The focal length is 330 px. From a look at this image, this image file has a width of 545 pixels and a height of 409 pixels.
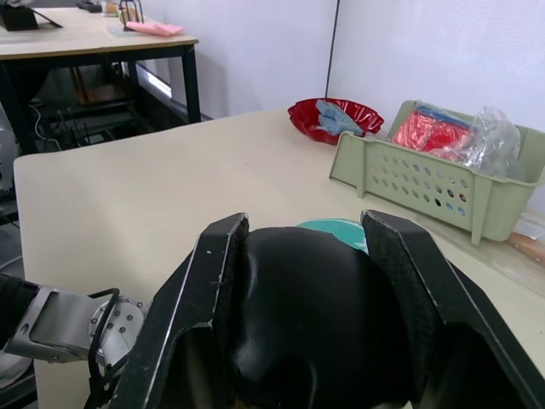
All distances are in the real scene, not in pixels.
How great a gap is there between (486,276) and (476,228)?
0.077 meters

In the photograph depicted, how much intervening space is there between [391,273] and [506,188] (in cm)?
50.1

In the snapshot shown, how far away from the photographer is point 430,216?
0.575 metres

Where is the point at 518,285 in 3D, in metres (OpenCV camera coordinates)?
(0.353, 0.120, 0.461)

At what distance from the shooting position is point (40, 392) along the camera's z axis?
328mm

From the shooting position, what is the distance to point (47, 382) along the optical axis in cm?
33.6

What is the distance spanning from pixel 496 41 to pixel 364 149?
17.22 inches

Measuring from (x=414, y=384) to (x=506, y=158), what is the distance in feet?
1.903

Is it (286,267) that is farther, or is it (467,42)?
(467,42)

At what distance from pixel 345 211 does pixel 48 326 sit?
0.453 metres

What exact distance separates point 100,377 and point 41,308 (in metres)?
0.082

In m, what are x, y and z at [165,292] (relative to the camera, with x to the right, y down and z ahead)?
(-0.020, 0.017, 0.063)

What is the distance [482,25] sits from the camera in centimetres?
72.5

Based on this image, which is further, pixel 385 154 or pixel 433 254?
pixel 385 154

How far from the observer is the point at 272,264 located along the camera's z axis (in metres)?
0.072

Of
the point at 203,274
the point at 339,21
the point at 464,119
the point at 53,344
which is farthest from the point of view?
the point at 339,21

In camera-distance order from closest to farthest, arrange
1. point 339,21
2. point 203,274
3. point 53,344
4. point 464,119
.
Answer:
point 203,274
point 53,344
point 464,119
point 339,21

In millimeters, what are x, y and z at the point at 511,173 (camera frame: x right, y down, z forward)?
(380, -44, 512)

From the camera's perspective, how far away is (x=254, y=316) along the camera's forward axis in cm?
6.4

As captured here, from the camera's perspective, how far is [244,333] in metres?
0.063

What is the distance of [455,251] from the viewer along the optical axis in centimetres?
51.2

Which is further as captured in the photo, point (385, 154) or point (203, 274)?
point (385, 154)

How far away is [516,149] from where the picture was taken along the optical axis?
0.523 meters
